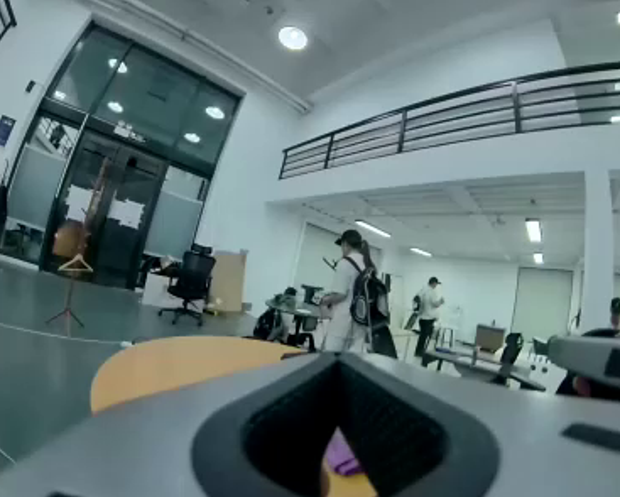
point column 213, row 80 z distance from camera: 4.44 metres.
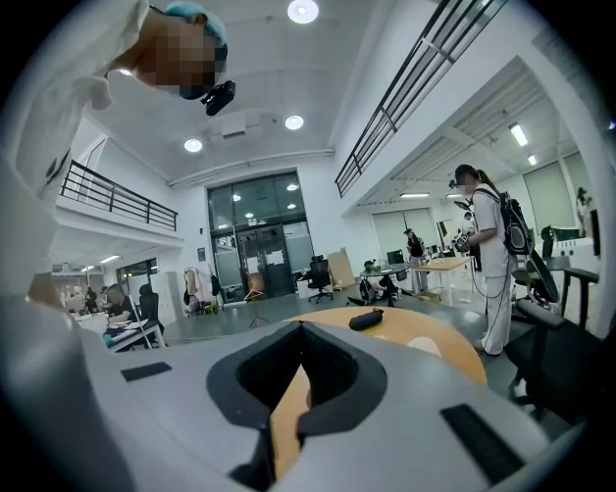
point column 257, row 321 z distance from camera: 2.71 metres.
